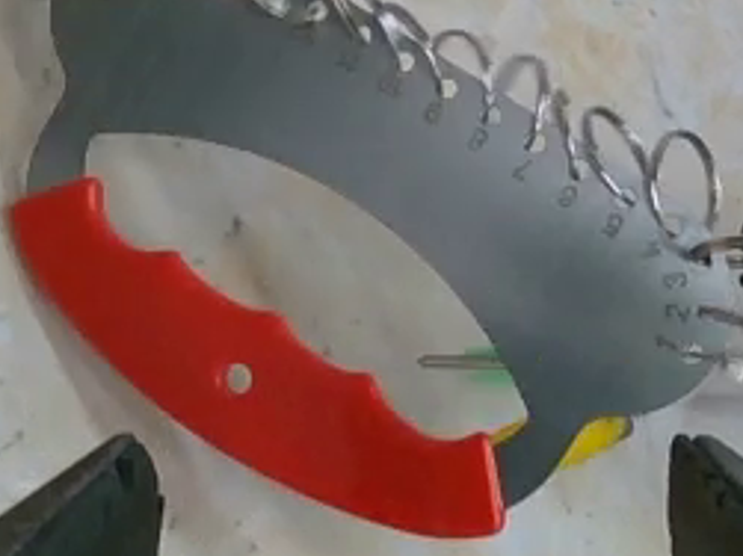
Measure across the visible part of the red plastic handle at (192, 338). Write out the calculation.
True span ≈ 11.5 cm
Opposite edges: (10, 217), (489, 534)
Span in pixels = √((489 − 10)² + (534 − 217)²) = 574 px
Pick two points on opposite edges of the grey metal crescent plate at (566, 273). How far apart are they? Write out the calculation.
True span ≈ 14.2 cm
Opposite edges: (54, 3), (669, 404)
Span in pixels = √((669 − 54)² + (404 − 3)²) = 734 px
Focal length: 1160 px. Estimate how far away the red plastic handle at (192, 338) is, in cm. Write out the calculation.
Depth = focal length × true span / span in pixels = 1160 × 11.5 / 574 = 23.2 cm
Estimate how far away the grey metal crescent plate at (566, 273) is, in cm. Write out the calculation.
Depth = focal length × true span / span in pixels = 1160 × 14.2 / 734 = 22.4 cm
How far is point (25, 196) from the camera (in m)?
0.24
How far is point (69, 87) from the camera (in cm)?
22.9
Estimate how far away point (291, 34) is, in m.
0.21
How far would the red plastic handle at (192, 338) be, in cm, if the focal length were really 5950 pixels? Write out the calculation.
Depth = focal length × true span / span in pixels = 5950 × 11.5 / 574 = 119.2 cm
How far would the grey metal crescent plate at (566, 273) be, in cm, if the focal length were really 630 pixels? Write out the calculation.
Depth = focal length × true span / span in pixels = 630 × 14.2 / 734 = 12.2 cm
